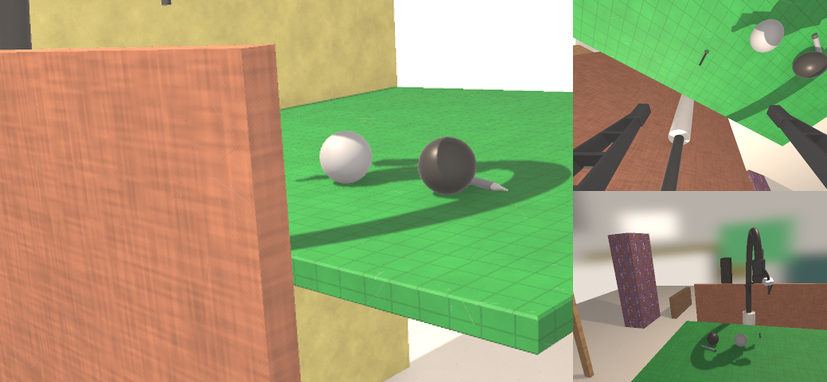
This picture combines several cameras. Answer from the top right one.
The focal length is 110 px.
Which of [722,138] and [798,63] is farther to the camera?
[722,138]

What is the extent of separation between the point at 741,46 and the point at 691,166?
47.4 cm

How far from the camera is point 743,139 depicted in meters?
1.590

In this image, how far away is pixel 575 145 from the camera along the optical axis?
0.305 m

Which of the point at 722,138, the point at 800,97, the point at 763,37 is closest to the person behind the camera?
the point at 763,37

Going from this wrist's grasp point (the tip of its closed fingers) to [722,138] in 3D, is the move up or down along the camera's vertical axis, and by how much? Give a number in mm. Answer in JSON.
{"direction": "down", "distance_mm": 268}

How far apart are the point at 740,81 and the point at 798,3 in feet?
0.698

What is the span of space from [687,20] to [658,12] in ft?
0.228

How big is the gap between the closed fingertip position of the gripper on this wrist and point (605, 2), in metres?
0.351

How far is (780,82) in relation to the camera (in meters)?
0.336

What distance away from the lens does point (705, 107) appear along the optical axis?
90.3 centimetres

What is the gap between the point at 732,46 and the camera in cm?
28.7

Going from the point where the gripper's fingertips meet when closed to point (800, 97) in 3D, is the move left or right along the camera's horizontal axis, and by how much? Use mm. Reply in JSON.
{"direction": "right", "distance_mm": 333}

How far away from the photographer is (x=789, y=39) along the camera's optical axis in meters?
0.279

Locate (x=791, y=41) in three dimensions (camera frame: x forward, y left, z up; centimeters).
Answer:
(28.1, -24.1, 14.2)

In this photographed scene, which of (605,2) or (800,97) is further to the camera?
(800,97)

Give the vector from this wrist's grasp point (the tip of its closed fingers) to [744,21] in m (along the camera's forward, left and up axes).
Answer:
(0.167, -0.100, 0.191)

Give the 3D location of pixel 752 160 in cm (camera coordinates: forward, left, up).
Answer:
(184.1, -90.7, -111.3)

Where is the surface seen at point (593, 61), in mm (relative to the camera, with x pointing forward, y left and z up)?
(600, 599, 189)

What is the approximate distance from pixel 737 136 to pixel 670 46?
5.205 feet

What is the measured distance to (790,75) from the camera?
1.063ft

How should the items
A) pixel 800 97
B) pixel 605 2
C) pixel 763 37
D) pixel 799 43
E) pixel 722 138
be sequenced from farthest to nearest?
pixel 722 138 → pixel 800 97 → pixel 799 43 → pixel 605 2 → pixel 763 37

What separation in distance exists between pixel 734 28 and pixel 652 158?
0.484 meters

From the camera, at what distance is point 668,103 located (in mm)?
674

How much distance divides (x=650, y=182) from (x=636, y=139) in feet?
0.499

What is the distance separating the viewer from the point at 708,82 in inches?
13.20
